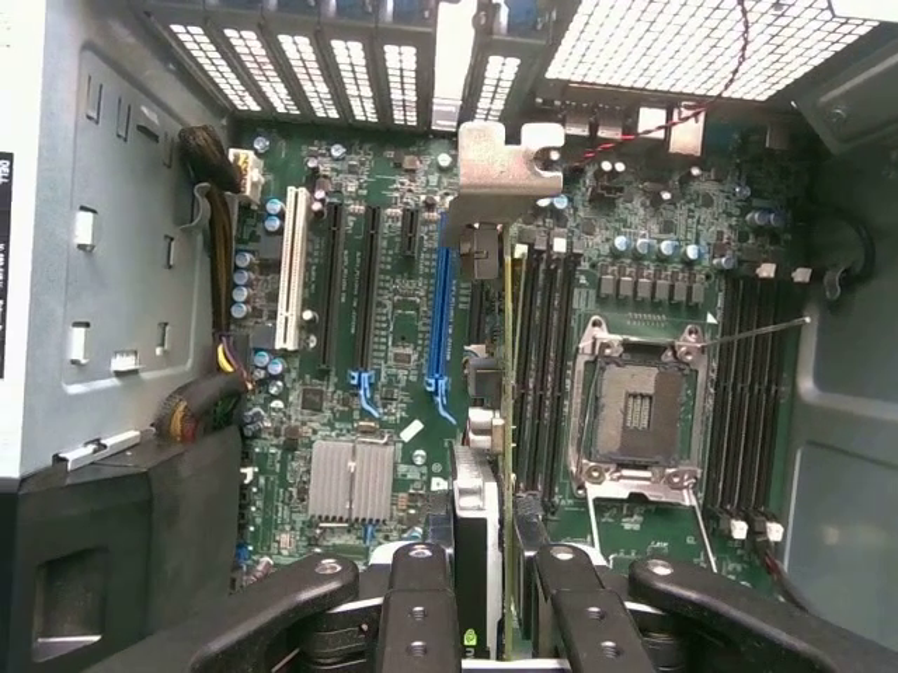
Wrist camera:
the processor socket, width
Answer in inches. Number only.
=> 3.0
